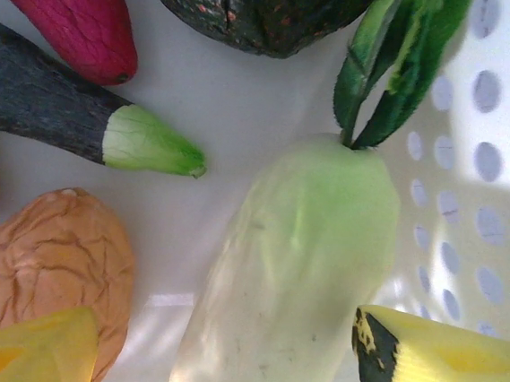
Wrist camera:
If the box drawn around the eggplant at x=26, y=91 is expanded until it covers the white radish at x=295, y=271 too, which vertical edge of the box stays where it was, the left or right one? left
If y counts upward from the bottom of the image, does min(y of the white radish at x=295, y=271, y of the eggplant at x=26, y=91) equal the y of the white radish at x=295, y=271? yes
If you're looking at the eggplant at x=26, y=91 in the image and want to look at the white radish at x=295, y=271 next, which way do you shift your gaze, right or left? right
